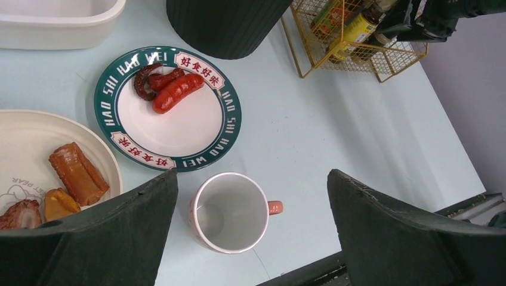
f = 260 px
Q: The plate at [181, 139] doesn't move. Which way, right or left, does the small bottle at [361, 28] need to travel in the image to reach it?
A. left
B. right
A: A. left
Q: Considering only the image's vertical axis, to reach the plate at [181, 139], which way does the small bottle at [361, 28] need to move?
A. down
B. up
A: A. down
